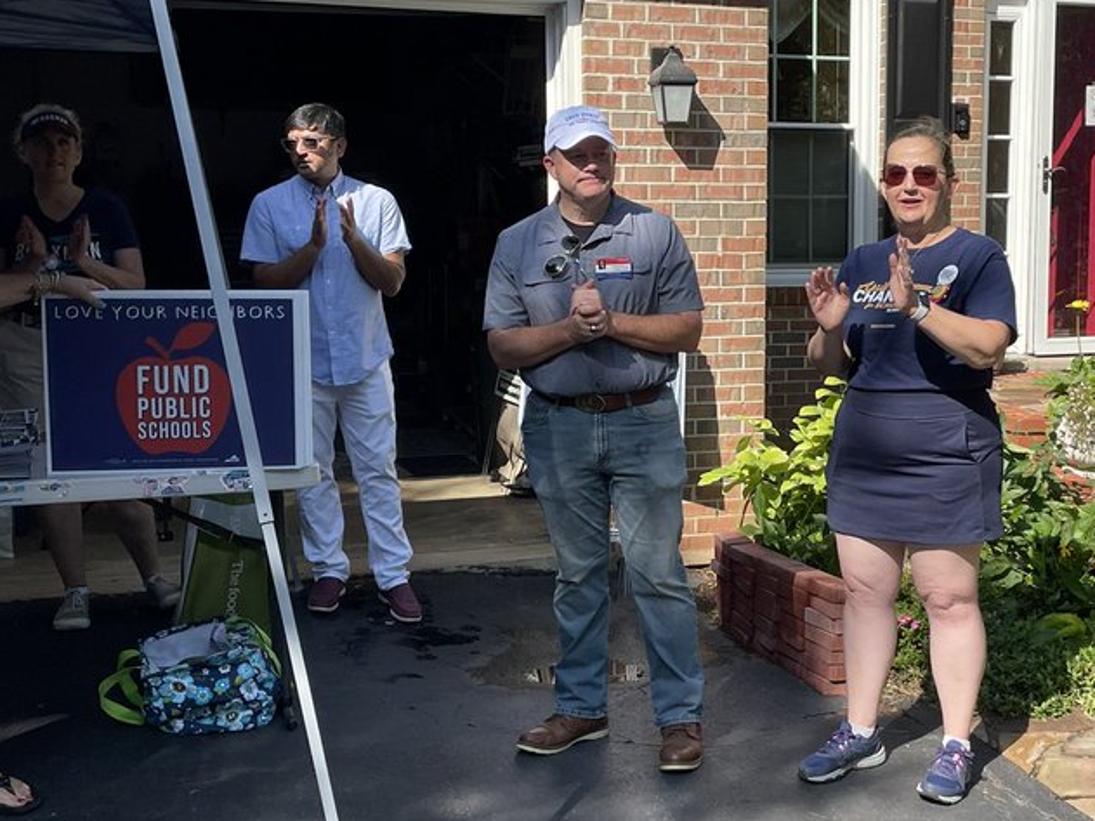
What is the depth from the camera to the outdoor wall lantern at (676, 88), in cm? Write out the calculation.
Edges: (664, 47), (684, 128)
Real span across the view ≈ 36.6 cm
Span in pixels = sqrt((684 - 664)^2 + (128 - 47)^2) = 83 px
Focal length ≈ 1580 px
Depth = focal length * real span / span in pixels = 1580 * 36.6 / 83 = 696.7 cm
